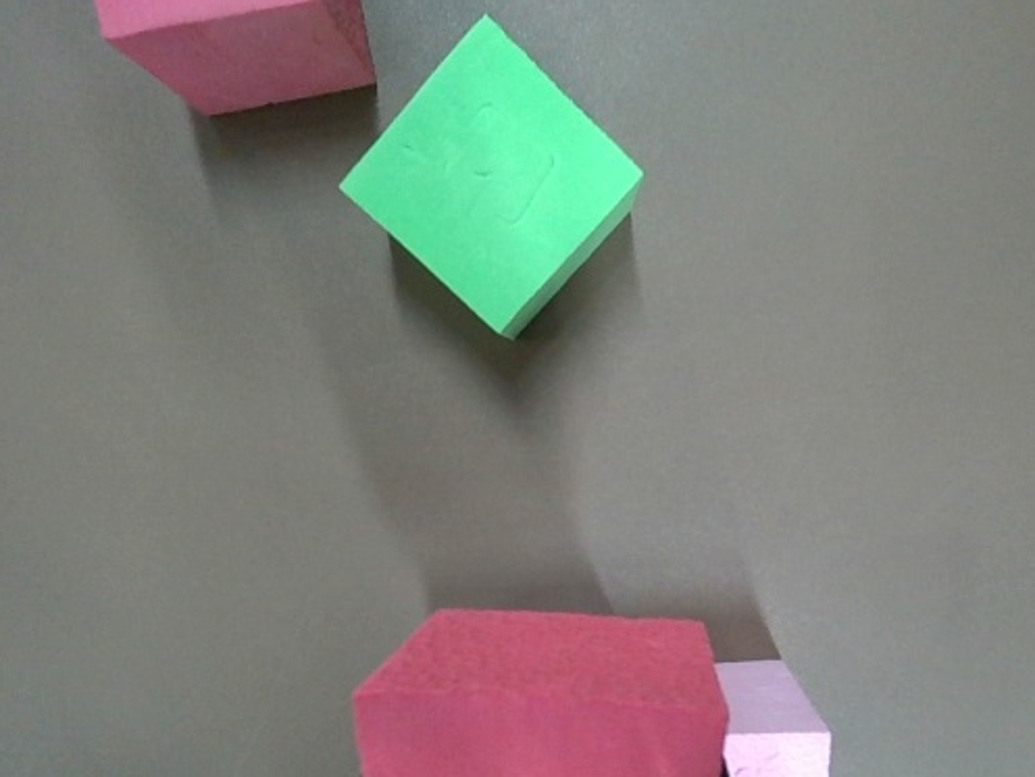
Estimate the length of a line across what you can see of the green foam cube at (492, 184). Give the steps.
True size ≈ 6.0 cm
Opposite edges: (421, 262), (569, 101)
Apparent size = √((569 − 421)² + (262 − 101)²) = 219 px
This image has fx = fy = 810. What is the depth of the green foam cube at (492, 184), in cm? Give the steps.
Distance = focal length × true size / apparent size = 810 × 6.0 / 219 = 22.2 cm
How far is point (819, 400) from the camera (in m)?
0.30
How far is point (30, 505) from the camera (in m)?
0.29
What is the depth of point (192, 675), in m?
0.31
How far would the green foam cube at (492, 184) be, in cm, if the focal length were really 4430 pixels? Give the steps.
Distance = focal length × true size / apparent size = 4430 × 6.0 / 219 = 121.4 cm
